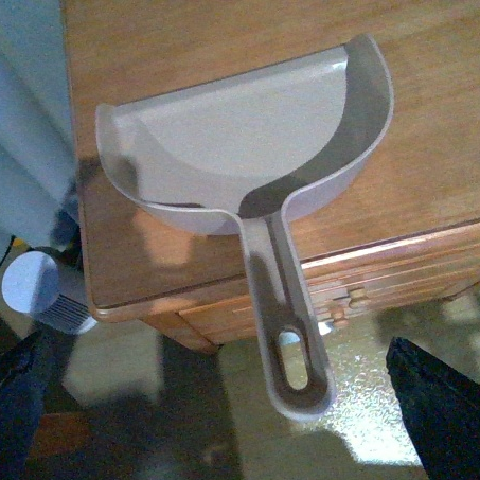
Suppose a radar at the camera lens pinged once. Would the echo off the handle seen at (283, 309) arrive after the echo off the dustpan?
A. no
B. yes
A
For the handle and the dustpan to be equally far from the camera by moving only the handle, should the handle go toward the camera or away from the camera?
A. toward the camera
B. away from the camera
B
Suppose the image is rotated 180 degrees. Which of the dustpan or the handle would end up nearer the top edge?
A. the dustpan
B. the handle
B
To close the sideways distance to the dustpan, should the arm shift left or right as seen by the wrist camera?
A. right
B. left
A
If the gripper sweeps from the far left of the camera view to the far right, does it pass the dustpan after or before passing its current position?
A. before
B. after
B
